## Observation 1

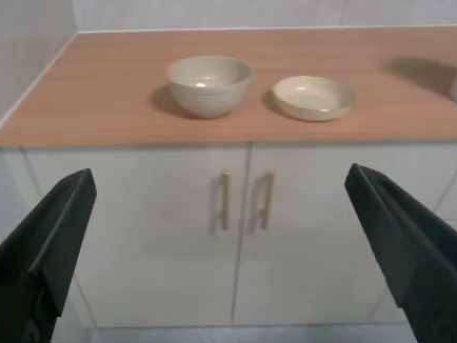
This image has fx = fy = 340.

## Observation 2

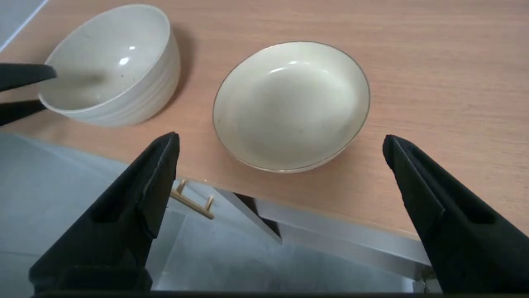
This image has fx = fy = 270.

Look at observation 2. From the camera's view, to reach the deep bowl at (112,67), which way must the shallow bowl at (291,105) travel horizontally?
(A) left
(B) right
(A) left
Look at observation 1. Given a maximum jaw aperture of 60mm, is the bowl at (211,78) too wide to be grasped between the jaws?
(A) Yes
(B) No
(A) Yes
